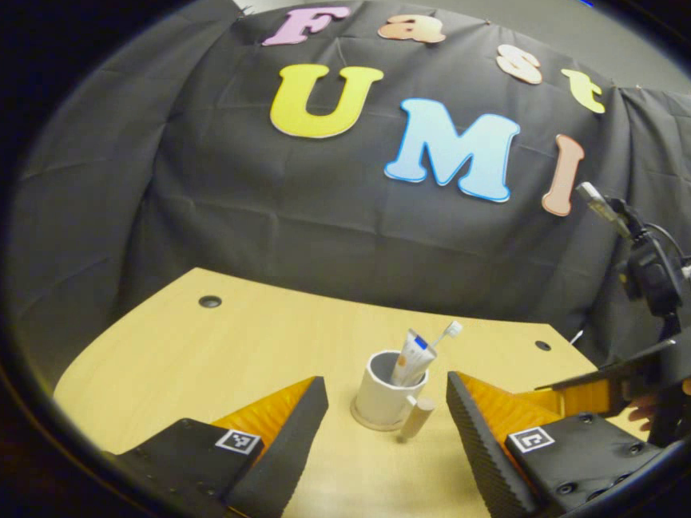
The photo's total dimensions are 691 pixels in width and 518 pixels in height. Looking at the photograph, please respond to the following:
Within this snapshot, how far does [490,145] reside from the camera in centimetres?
68.7

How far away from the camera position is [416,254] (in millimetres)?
819

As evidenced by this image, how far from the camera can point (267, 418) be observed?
8.8 cm

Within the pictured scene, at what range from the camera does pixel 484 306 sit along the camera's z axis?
828mm

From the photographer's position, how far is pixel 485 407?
0.083 meters

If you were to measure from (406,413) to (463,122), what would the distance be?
923mm

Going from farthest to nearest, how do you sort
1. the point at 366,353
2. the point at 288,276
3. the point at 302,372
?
the point at 288,276
the point at 366,353
the point at 302,372

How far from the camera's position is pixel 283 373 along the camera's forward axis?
0.374 meters

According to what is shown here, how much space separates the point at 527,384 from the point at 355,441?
0.402 m

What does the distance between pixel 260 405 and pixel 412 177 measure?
79.4 cm

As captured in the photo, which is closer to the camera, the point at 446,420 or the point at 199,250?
the point at 446,420

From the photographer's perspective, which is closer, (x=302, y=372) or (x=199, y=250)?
(x=302, y=372)

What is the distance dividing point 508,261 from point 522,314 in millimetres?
272

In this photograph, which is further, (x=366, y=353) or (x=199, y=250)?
(x=199, y=250)

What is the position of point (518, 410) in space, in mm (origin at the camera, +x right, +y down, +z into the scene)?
(72, 76, 73)

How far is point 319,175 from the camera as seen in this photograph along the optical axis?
777 millimetres

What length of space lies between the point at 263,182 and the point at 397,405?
2.622 ft

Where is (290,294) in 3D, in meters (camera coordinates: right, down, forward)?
(-0.152, 0.107, 0.681)

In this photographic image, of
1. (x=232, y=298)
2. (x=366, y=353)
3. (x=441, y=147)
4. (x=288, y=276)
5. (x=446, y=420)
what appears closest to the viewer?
(x=446, y=420)

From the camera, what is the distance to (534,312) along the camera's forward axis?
0.804 m

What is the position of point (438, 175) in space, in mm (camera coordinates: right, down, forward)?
(287, -310, 741)

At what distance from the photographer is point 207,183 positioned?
31.68 inches

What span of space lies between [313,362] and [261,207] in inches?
23.94
